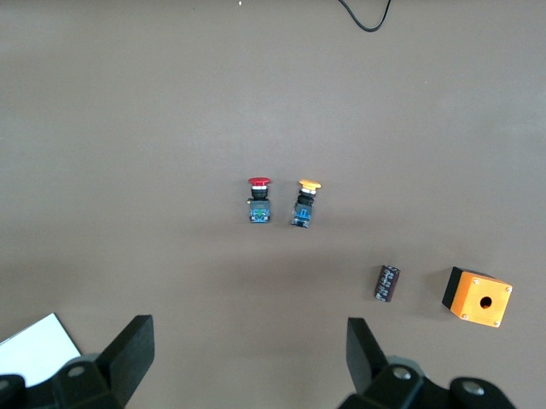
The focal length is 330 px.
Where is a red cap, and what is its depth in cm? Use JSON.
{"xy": [254, 181], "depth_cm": 57.4}
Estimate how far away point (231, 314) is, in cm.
62.8
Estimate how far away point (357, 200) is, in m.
0.603
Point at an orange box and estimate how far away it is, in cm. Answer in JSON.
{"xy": [476, 297], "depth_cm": 56.1}
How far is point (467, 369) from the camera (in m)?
0.642
